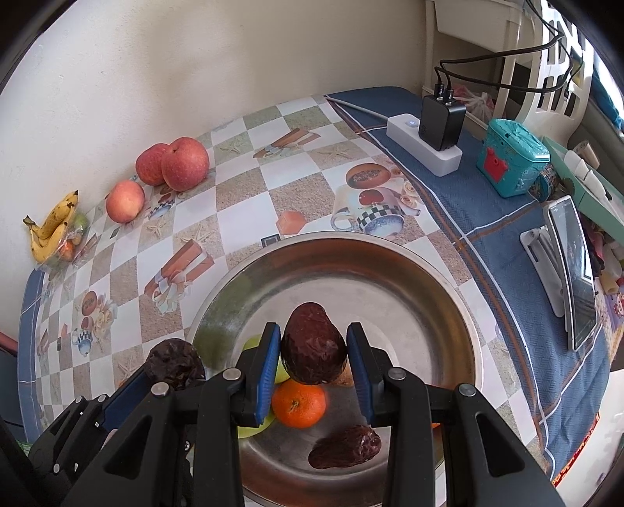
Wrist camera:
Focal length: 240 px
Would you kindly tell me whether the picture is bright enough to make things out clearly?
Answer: Yes, it is well lit.
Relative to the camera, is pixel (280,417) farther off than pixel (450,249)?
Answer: no
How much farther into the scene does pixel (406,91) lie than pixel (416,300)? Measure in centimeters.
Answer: 19.2 centimeters farther.
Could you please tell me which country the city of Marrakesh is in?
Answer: Marrakesh is in Morocco.
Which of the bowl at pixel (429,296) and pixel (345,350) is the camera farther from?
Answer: the bowl at pixel (429,296)
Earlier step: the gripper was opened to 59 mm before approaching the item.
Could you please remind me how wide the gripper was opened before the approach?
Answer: 59 mm.
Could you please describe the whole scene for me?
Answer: A robot gripper or hand-held gripper with blue-lined jaws is holding a dark, wrinkled, date-like item above a shiny round metal basin with fruit in it. The table has a checked, patterned cover with blue cloth at the sides, and more fruit sits near the wall. On the right are a white power strip with a black adapter, a teal container and a phone-like device on a stand.
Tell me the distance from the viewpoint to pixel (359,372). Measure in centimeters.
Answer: That's 8.5 centimeters.
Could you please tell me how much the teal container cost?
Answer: Sorry, the photo can't show that.
